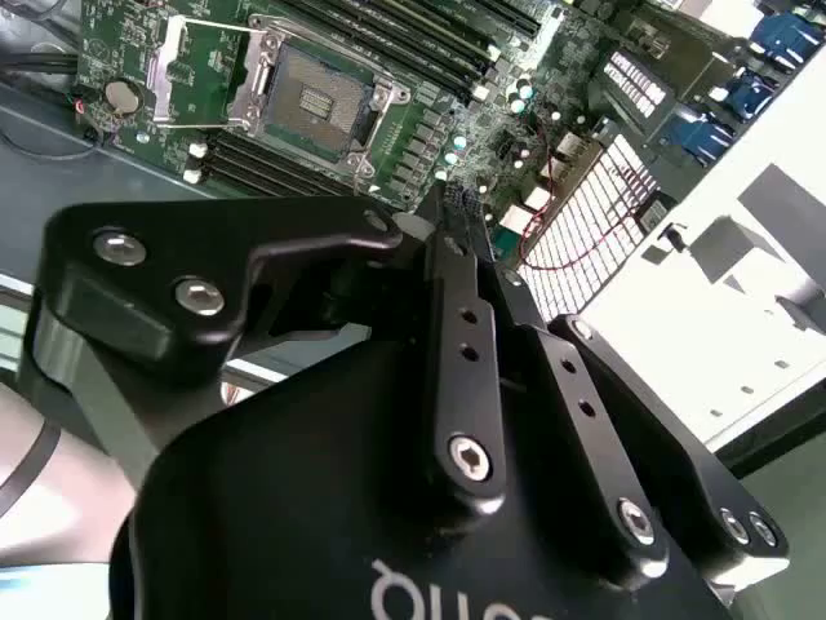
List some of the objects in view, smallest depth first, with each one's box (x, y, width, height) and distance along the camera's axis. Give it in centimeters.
1. black memory slot: [361, 0, 132, 75]; 29.5 cm
2. green computer motherboard: [77, 0, 523, 214]; 31.5 cm
3. silver CPU socket: [230, 14, 180, 164]; 31.7 cm
4. black memory slot: [214, 132, 138, 63]; 34.1 cm

